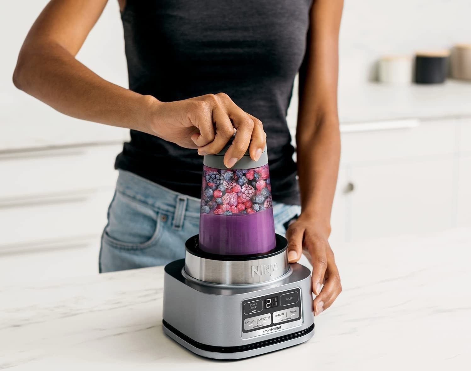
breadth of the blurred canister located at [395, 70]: 0.12 m
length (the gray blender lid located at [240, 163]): 0.09 m
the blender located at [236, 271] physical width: 0.20 m
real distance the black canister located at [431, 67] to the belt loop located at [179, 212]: 1.75 m
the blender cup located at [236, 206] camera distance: 1.20 m
